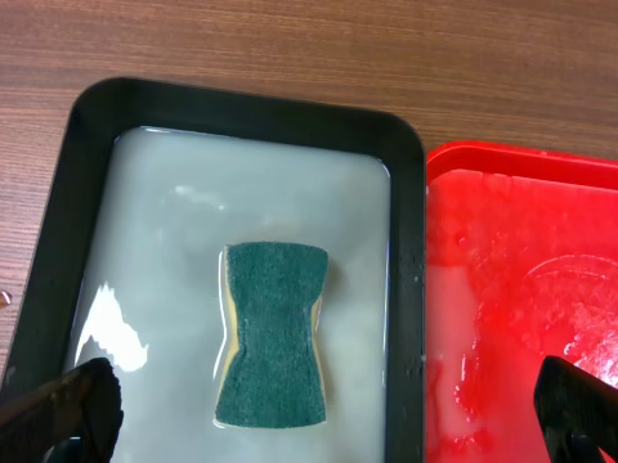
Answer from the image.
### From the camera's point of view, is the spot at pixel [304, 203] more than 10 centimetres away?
Yes

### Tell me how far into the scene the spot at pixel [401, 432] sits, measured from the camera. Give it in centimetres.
20.9 centimetres

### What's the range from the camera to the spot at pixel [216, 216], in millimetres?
248 millimetres

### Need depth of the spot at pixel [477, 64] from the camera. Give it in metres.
0.301 metres

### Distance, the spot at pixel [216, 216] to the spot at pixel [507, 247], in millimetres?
183 millimetres

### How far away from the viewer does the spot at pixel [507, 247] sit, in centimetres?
26.2 centimetres

